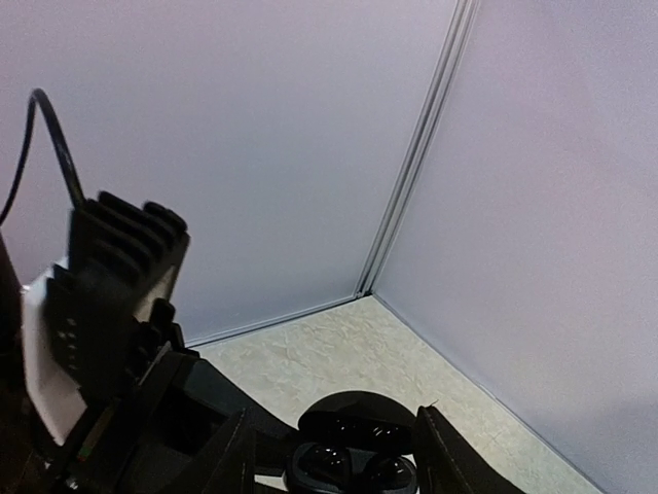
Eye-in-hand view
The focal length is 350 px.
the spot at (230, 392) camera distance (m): 0.126
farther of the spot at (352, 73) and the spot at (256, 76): spot at (352, 73)
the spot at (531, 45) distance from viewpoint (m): 0.494
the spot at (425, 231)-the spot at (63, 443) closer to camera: spot at (63, 443)
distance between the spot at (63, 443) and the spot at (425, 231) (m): 0.720
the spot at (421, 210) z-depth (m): 0.733
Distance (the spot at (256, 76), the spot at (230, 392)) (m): 0.414
